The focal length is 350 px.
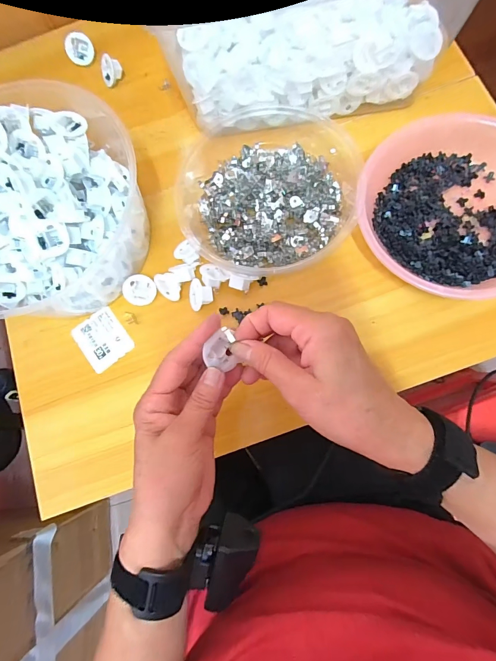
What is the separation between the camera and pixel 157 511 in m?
0.220

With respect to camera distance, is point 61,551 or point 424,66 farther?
point 61,551

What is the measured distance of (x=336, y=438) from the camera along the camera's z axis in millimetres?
214

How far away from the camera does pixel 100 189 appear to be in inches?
13.67

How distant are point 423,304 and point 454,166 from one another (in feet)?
0.519

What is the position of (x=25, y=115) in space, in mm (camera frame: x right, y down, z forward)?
(-212, -205, 331)

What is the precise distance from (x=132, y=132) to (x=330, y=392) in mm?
419

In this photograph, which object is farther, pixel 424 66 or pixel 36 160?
pixel 424 66

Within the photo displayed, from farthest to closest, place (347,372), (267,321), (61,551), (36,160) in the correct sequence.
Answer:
(61,551), (36,160), (267,321), (347,372)

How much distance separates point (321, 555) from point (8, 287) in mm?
387

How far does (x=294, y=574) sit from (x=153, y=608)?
0.117 metres

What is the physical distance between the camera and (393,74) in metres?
0.354

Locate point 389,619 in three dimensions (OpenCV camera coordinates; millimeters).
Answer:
(95, 195, 234)

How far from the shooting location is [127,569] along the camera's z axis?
0.739 feet

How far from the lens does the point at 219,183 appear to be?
38.1 cm

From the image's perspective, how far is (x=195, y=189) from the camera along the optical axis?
381 mm

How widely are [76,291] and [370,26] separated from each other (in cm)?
39.1

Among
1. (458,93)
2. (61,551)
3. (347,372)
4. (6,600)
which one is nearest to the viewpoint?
(347,372)

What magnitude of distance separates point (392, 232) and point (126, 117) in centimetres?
36.0

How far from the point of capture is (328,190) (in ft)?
1.211

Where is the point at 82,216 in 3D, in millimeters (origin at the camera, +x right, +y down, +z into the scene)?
(-155, -107, 326)

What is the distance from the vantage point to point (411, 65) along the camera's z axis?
0.347 meters
